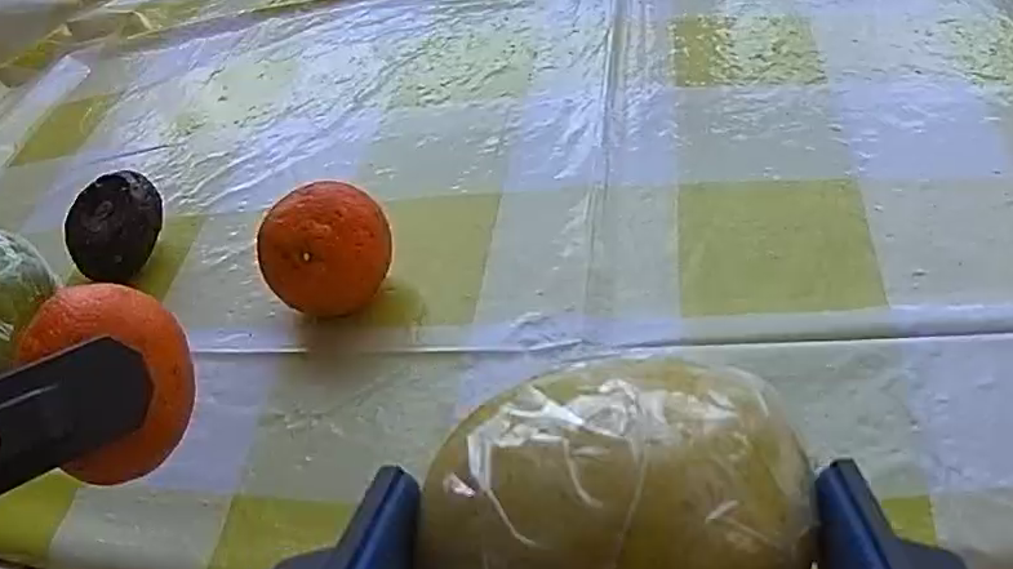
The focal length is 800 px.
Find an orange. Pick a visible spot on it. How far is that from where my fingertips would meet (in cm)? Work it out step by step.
Where the fingertips would meet: pixel (626, 504), depth: about 12.9 cm
Orange: pixel (325, 241), depth: about 20.2 cm
Ahead = object depth - fingertip depth = 20.2 - 12.9 = 7.3 cm
Right of the fingertips: about -7.9 cm
Down from the fingertips: about -4.8 cm
Total distance = sqrt(ahead^2 + right^2 + down^2) = sqrt(7.3^2 + (-7.9)^2 + (-4.8)^2) = 11.8 cm
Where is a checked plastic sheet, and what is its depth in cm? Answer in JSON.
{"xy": [942, 49], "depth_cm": 29.7}
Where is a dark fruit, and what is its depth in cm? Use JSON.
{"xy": [118, 218], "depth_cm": 23.5}
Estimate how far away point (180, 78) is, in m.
0.351
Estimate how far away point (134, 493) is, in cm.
18.4
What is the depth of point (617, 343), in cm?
20.6
